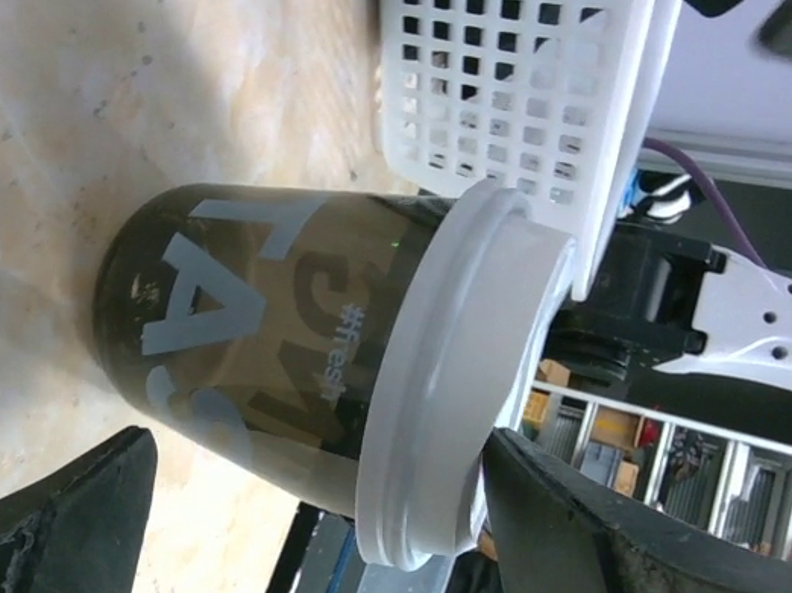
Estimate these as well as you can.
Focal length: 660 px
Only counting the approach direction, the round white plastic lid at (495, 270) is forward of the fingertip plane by 0.006 meters.
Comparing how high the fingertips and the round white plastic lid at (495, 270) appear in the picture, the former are lower.
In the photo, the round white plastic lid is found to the right of the gripper.
